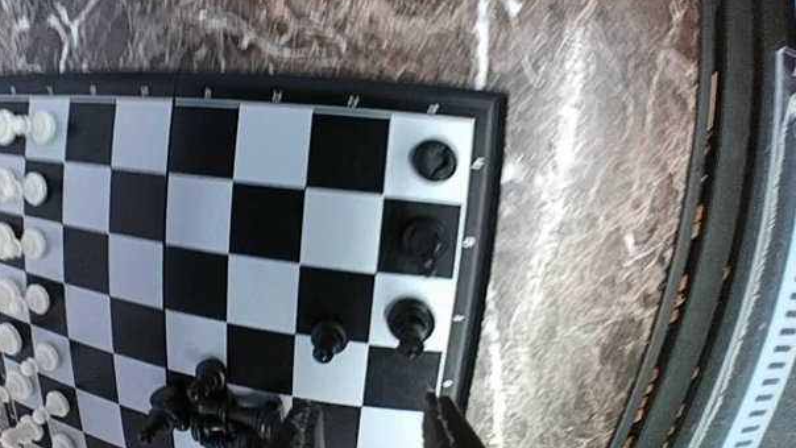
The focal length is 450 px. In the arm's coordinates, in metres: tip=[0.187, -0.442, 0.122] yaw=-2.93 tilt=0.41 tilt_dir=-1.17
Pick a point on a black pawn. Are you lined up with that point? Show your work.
Black pawn: pixel (410, 320)
Going straight down, the gripper lands at: (389, 308)
Gap right in the picture ≈ 0.009 m
Gap up in the picture ≈ -0.002 m
Picture right, in the arm's axes = (cos(yaw), sin(yaw)) = (cos(-2.93), sin(-2.93)) = (-0.978, -0.210)
Picture up, in the arm's axes = (-sin(yaw), cos(yaw)) = (0.210, -0.978)
Move = gap right * picture right + gap up * picture up = 0.009 * (-0.978, -0.210) + (-0.002) * (0.210, -0.978) = (-0.009, 0.000) m
Goal = tip + move = (0.187, -0.442) + (-0.009, 0.000) = (0.178, -0.442) m
Distance to move = sqrt((-0.009)^2 + 0.000^2) = 0.009 m
Lined up (within 0.02 m)? 0.009 < 0.02, so yes
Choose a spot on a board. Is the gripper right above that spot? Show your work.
Board: pixel (223, 212)
Going straight down, the gripper lands at: (389, 308)
Gap right in the picture ≈ -0.069 m
Gap up in the picture ≈ 0.039 m
Picture right, in the arm's axes = (cos(yaw), sin(yaw)) = (cos(-2.93), sin(-2.93)) = (-0.978, -0.210)
Picture up, in the arm's axes = (-sin(yaw), cos(yaw)) = (0.210, -0.978)
Move = gap right * picture right + gap up * picture up = -0.069 * (-0.978, -0.210) + 0.039 * (0.210, -0.978) = (0.076, -0.024) m
Goal = tip + move = (0.187, -0.442) + (0.076, -0.024) = (0.263, -0.466) m
Distance to move = sqrt(0.076^2 + (-0.024)^2) = 0.080 m
Lined up (within 0.02 m)? 0.080 >= 0.02, so no
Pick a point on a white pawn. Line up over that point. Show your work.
White pawn: pixel (56, 407)
Going straight down, the gripper lands at: (389, 308)
Gap right in the picture ≈ -0.187 m
Gap up in the picture ≈ -0.075 m
Picture right, in the arm's axes = (cos(yaw), sin(yaw)) = (cos(-2.93), sin(-2.93)) = (-0.978, -0.210)
Picture up, in the arm's axes = (-sin(yaw), cos(yaw)) = (0.210, -0.978)
Move = gap right * picture right + gap up * picture up = -0.187 * (-0.978, -0.210) + (-0.075) * (0.210, -0.978) = (0.167, 0.113) m
Goal = tip + move = (0.187, -0.442) + (0.167, 0.113) = (0.354, -0.329) m
Distance to move = sqrt(0.167^2 + 0.113^2) = 0.202 m
Lined up to begin with (within 0.02 m)? 0.202 >= 0.02, so no
